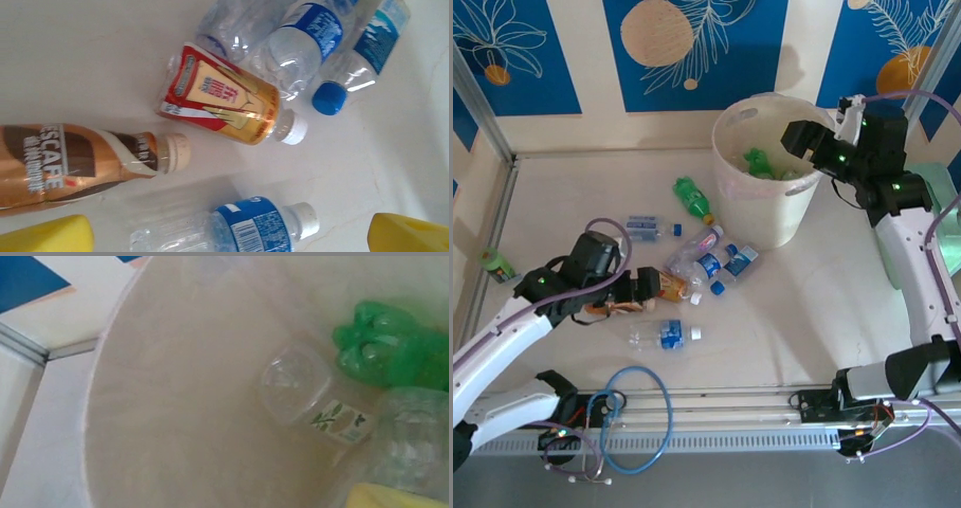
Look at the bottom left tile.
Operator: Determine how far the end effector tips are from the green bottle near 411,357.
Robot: 11.6 inches
